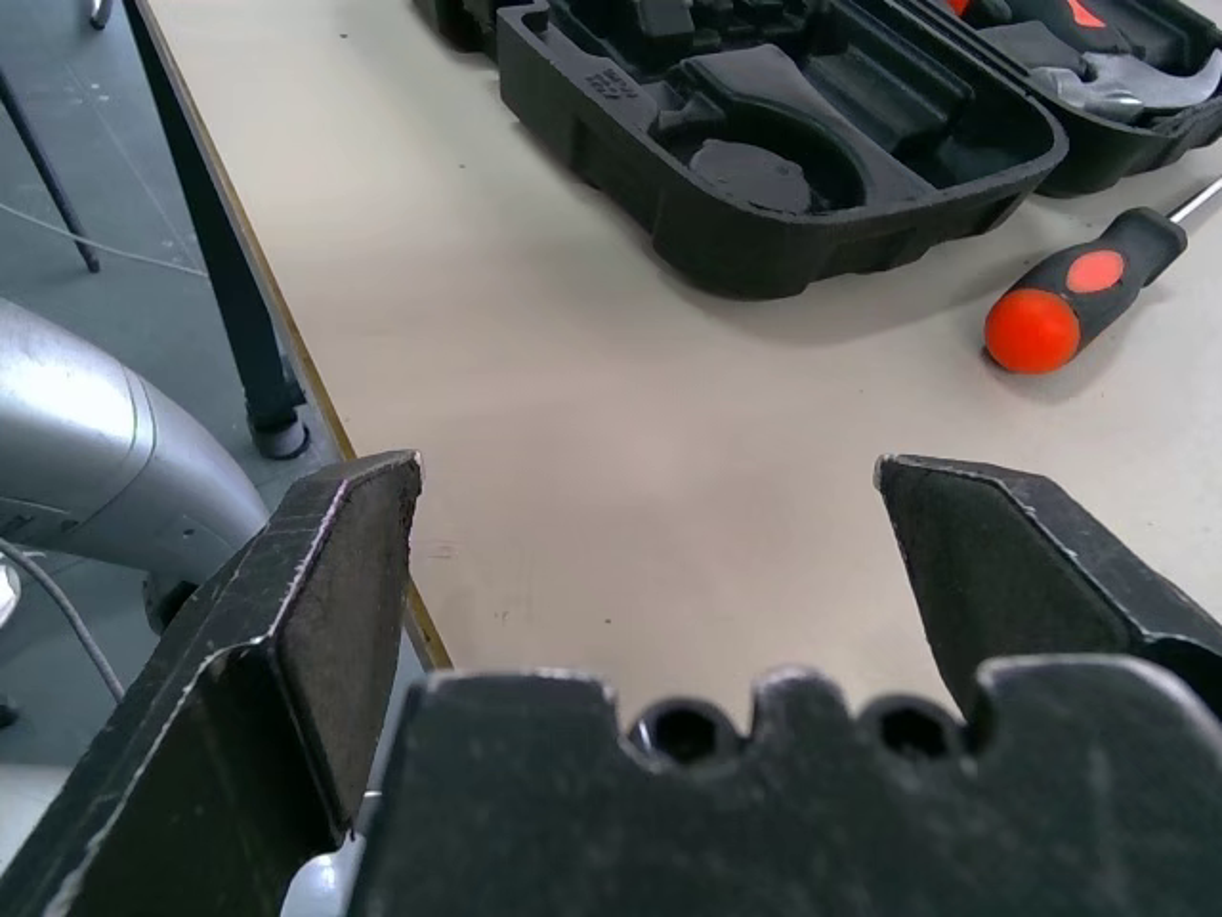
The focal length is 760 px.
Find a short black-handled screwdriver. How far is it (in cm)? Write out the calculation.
Location: (1062, 304)
Endpoints: (1085, 243), (1134, 299)
Span in the image = sqrt((1134 - 1085)^2 + (299 - 243)^2) = 74 px
Real span: about 2.0 cm
Distance = focal length * real span / span in the image = 760 * 2.0 / 74 = 20.5 cm
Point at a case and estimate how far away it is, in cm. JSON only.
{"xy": [791, 144], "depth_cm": 20.8}
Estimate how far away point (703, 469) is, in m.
0.156
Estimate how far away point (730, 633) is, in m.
0.135
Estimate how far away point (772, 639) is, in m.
0.135
